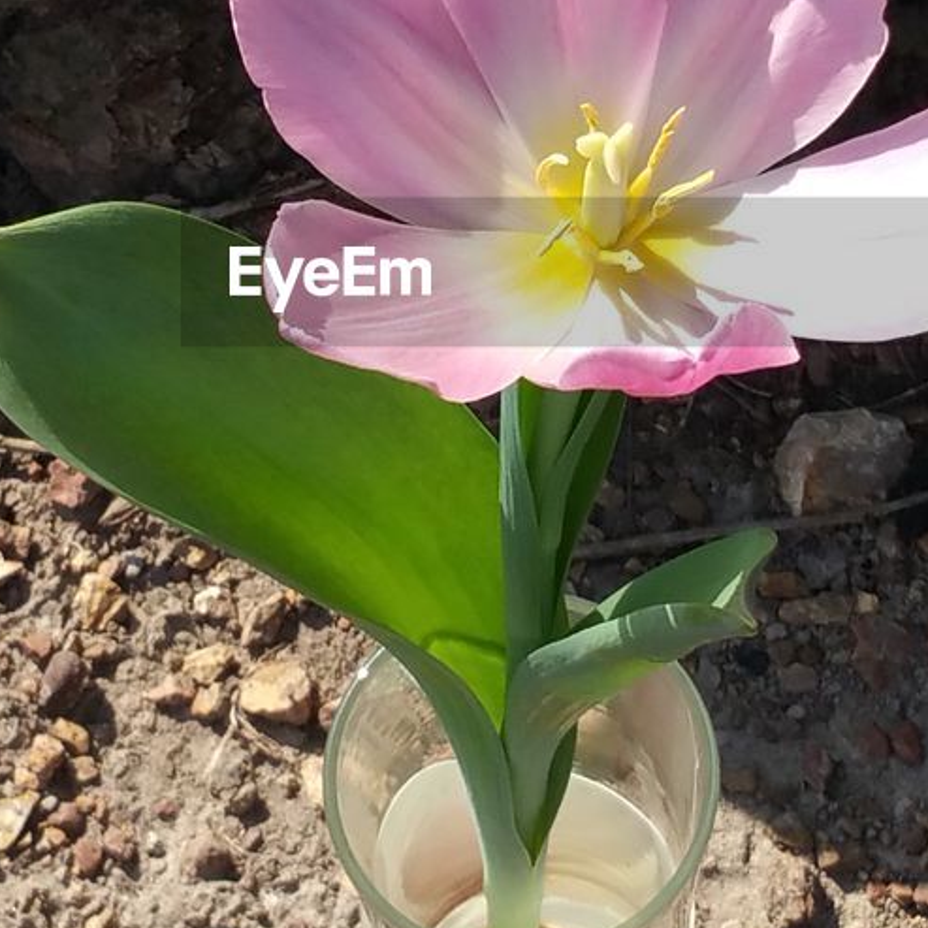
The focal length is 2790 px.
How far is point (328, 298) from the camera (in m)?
0.370
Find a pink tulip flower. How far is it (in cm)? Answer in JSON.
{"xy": [616, 113], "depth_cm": 40.9}
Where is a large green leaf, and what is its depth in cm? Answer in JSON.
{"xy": [241, 426], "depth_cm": 42.6}
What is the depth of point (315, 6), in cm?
38.3
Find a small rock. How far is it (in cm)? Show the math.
Location: (840, 460)
Endpoints: (776, 482), (910, 435)
Span in the image = √((910 − 776)² + (482 − 435)²) = 142 px
Real span ≈ 3.1 cm
Depth = focal length × real span ÷ span in the image = 2790 × 3.1 ÷ 142 = 60.9 cm
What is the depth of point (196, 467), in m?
0.421
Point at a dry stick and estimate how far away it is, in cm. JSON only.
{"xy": [861, 511], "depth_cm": 61.4}
